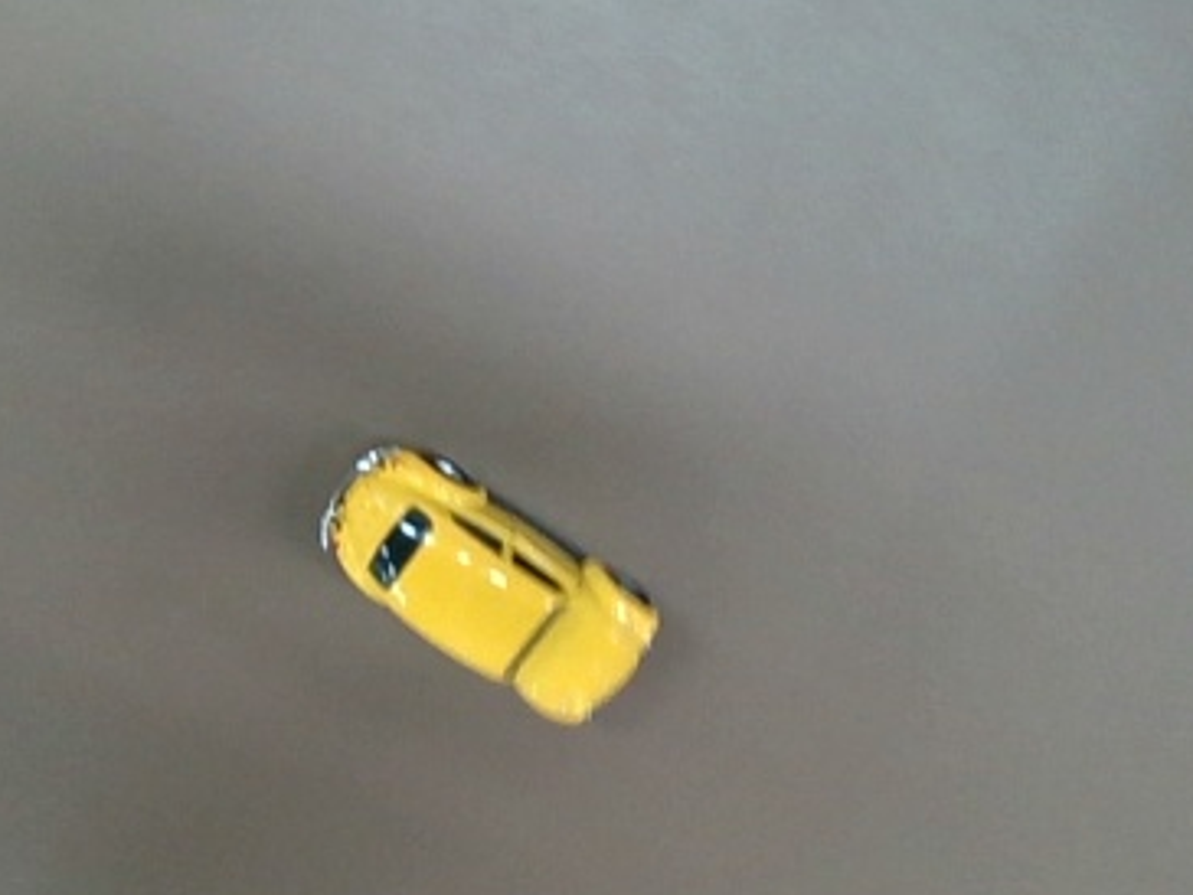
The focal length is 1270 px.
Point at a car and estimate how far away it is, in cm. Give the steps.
Pixel: (485, 586)
Edge pixels: (341, 488), (629, 676)
Span in pixels = sqrt((629 - 341)^2 + (676 - 488)^2) = 344 px
Physical span ≈ 10.5 cm
Depth = focal length * physical span / span in pixels = 1270 * 10.5 / 344 = 38.8 cm
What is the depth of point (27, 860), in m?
0.455
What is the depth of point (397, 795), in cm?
43.6
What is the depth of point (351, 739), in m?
0.431
